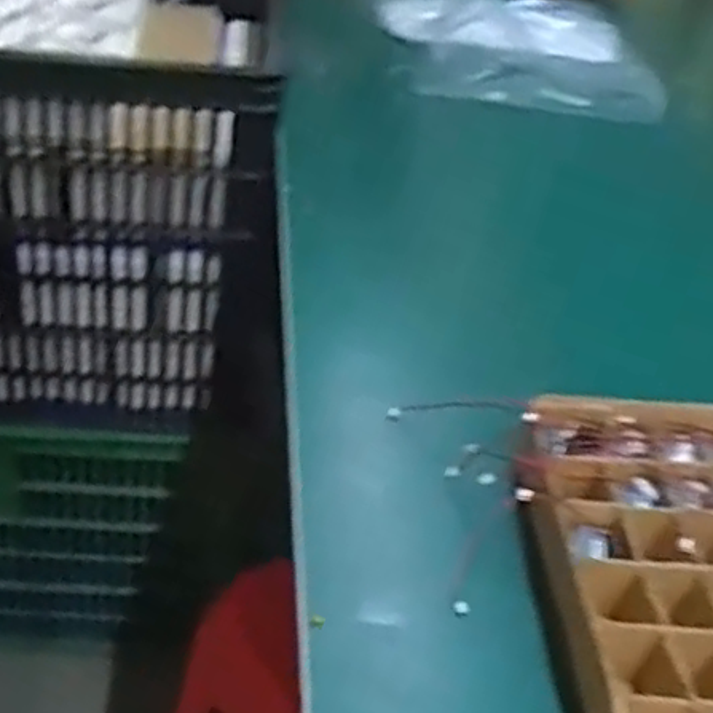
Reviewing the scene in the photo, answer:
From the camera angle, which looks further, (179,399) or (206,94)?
(179,399)

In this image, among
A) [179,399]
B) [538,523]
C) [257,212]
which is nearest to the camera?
[538,523]

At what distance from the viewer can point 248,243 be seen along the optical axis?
94.1 centimetres

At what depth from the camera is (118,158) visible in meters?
0.86

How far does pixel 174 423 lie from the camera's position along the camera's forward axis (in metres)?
1.04

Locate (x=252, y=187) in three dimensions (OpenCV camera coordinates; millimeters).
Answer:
(-98, -153, 910)

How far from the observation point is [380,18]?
1162 millimetres

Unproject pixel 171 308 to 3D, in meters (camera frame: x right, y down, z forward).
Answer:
(-0.186, -0.047, 0.961)

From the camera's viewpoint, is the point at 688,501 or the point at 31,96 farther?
the point at 31,96

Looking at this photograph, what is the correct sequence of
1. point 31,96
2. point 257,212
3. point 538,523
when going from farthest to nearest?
point 257,212
point 31,96
point 538,523

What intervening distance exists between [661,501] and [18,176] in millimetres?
621

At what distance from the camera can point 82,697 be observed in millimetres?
1173

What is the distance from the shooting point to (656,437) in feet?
1.81

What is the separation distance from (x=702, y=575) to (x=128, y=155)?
606 millimetres

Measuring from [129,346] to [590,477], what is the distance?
592mm

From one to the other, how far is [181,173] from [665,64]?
129.1cm

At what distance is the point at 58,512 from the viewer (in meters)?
1.11

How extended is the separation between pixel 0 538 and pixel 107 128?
0.56 meters

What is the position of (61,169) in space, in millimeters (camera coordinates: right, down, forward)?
(-264, -165, 861)

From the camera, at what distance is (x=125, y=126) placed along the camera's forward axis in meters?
0.85

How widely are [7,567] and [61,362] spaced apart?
35.0cm

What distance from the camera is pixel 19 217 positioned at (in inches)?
34.73
